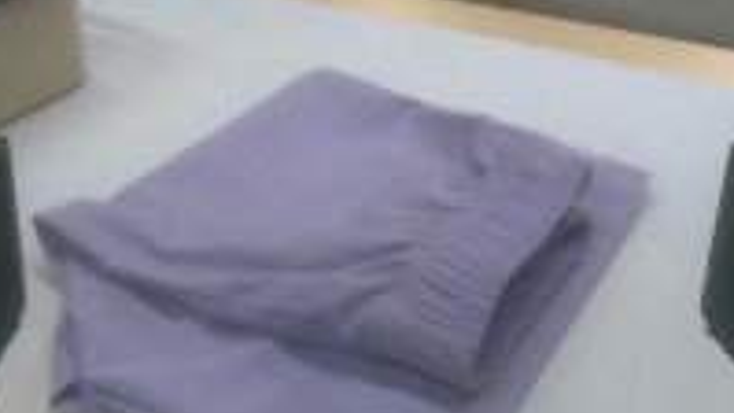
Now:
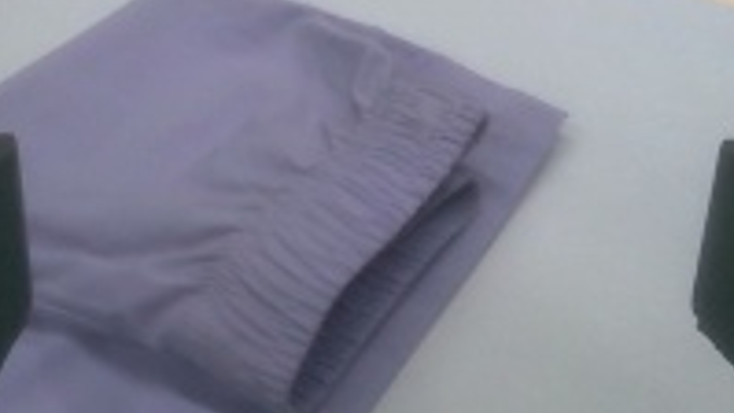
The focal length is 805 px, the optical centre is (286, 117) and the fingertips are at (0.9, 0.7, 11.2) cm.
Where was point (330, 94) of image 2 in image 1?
[453, 160]
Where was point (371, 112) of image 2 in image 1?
[494, 168]
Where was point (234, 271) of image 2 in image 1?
[416, 273]
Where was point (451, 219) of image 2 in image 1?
[571, 249]
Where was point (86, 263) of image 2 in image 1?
[286, 278]
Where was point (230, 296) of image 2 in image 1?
[415, 292]
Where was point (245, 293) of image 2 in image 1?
[428, 288]
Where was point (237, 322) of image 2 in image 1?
[425, 310]
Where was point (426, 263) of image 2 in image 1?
[556, 282]
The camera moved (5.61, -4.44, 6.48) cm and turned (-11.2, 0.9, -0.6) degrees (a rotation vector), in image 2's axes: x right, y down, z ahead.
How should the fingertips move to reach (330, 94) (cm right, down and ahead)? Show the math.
In image 1: (453, 160)
Lens distortion: small
Corrected for the turn = (453, 160) rotated by (11.2, -0.9, 0.6) degrees = (442, 4)
Disparity in x = 442 - 330 = 112 px
Pixels from centre = 442 - 286 = 156 px
Depth = (focal length * move right - pixels from centre * move ahead) / disparity = (805 * 5.61 - 156 * 6.48) / 112 = (4516.05 - 1010.88) / 112 = 3505.17 / 112 = 31.3 cm
Right of the camera = (x - centre x) * depth / focal length = (330 - 286) * 31.3 / 805 = 1.7 cm
Down from the camera = (y - centre y) * depth / focal length = (94 - 117) * 31.3 / 805 = -0.9 cm
From the fingertips = (right, down, depth) - fingertips = (1.7, -0.9, 31.3) - (0.9, 0.7, 11.2) = (0.8, -1.6, 20.1) cm
Between the fingers? no
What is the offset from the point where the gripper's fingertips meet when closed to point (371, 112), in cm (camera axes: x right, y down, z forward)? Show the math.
In image 1: (494, 168)
Lens distortion: small
Corrected for the turn = (494, 168) rotated by (11.2, -0.9, 0.6) degrees = (482, 12)
Disparity in x = 482 - 371 = 111 px
Pixels from centre = 482 - 286 = 196 px
Depth = (focal length * move right - pixels from centre * move ahead) / disparity = (805 * 5.61 - 196 * 6.48) / 111 = (4516.05 - 1270.08) / 111 = 3245.97 / 111 = 29.2 cm
Right of the camera = (x - centre x) * depth / focal length = (371 - 286) * 29.2 / 805 = 3.1 cm
Down from the camera = (y - centre y) * depth / focal length = (112 - 117) * 29.2 / 805 = -0.2 cm
From the fingertips = (right, down, depth) - fingertips = (3.1, -0.2, 29.2) - (0.9, 0.7, 11.2) = (2.2, -0.9, 18.0) cm
Between the fingers? no
